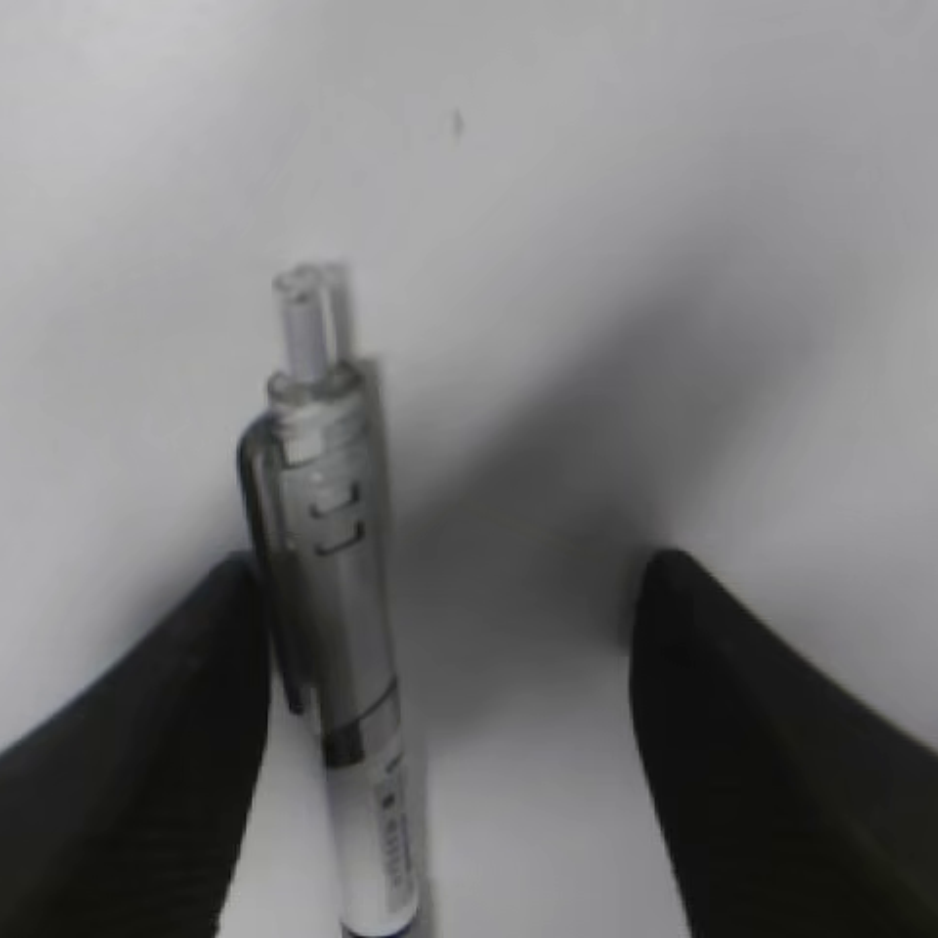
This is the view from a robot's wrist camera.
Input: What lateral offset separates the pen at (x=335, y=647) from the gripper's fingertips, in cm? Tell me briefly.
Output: Probably 1.4 cm left.
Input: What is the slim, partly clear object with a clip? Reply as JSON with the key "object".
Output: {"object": "pen"}
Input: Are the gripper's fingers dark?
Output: Yes, the gripper's fingers are black.
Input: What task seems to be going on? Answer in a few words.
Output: Picking up a pen
